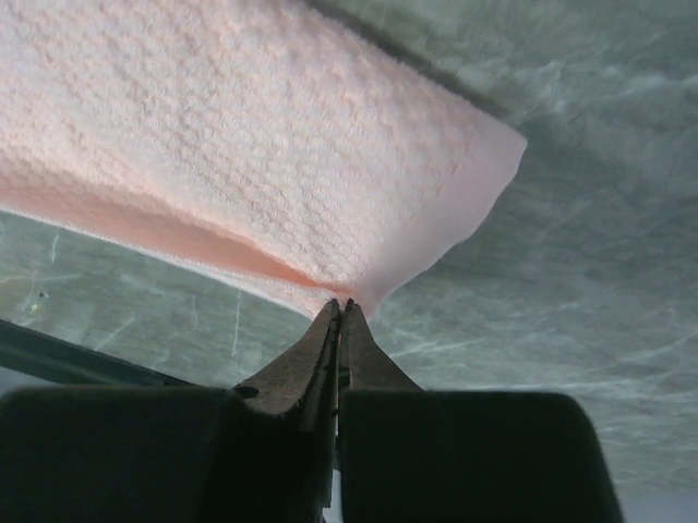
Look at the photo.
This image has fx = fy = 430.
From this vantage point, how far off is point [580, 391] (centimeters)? 20.5
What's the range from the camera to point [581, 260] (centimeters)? 13.7
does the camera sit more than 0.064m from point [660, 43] yes
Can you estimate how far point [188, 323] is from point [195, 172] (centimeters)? 12.4
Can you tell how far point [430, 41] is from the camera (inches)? 3.7
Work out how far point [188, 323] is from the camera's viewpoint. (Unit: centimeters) 23.5
